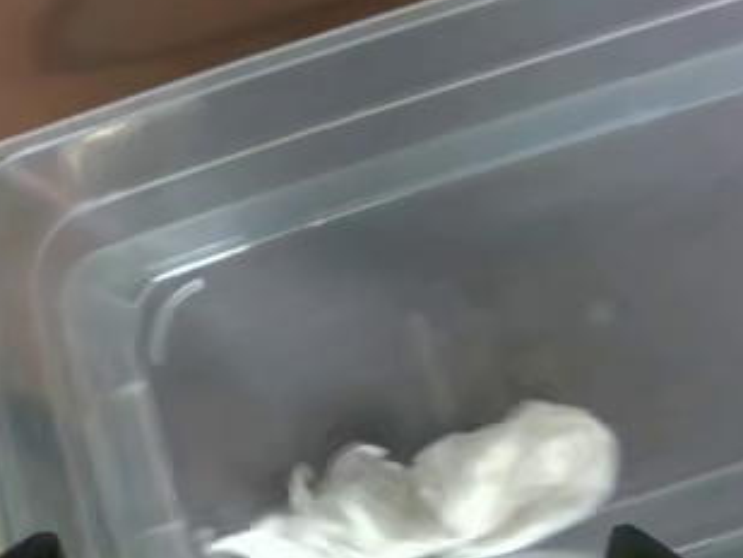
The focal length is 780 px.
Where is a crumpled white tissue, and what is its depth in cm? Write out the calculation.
Pixel: (436, 487)
Edge pixels: (211, 554), (619, 453)
Size in pixels = √((619 − 211)² + (554 − 453)²) = 420 px
True size ≈ 12.5 cm
Distance = focal length × true size / size in pixels = 780 × 12.5 / 420 = 23.2 cm
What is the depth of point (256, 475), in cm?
24.3
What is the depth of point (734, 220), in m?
0.25
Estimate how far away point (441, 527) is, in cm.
22.2
